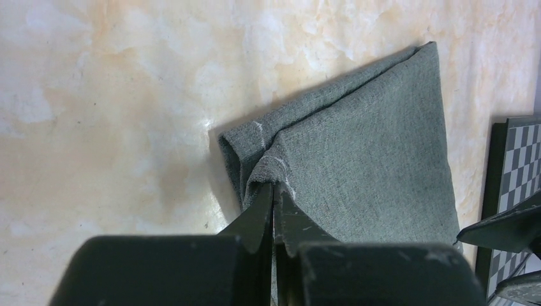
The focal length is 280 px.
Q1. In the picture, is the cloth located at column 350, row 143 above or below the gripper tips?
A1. above

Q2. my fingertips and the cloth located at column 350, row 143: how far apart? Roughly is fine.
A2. 10cm

